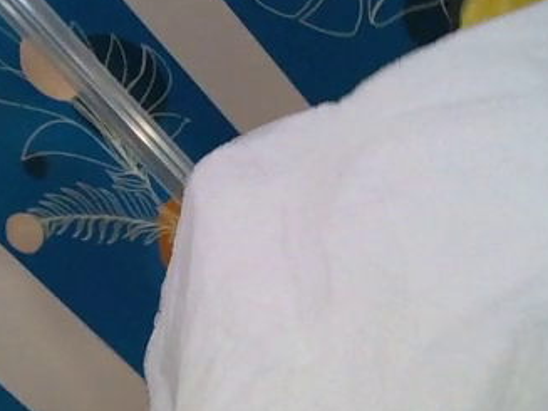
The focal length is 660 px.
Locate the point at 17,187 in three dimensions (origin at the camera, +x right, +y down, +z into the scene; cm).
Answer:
(-31.2, -2.3, 77.4)

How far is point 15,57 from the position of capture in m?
0.841

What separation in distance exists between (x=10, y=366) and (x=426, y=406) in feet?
2.321

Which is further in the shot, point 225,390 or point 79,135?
point 79,135

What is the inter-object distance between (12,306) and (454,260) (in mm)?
719

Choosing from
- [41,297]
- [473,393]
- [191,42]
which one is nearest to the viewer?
[473,393]

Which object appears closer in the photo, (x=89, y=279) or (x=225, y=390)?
(x=225, y=390)

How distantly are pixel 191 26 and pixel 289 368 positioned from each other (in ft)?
2.602

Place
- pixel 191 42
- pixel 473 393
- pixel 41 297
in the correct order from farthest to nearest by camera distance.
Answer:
pixel 191 42 → pixel 41 297 → pixel 473 393

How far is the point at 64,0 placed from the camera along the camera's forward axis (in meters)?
0.857

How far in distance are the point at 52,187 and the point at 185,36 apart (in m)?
0.254

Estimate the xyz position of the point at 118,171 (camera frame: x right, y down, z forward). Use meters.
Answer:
(-0.217, -0.046, 0.900)

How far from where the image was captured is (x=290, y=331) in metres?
0.076

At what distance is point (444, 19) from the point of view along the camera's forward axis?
716mm

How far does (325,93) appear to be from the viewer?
2.674ft

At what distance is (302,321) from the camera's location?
0.076m

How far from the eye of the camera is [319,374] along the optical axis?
0.070 m

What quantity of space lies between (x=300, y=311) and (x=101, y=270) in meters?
0.777

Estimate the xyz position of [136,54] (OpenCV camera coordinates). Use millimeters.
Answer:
(-184, -201, 872)

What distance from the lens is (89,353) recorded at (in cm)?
76.2

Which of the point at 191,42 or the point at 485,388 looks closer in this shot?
the point at 485,388

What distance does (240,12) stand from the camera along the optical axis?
78.9 cm

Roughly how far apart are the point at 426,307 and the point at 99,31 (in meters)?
0.868
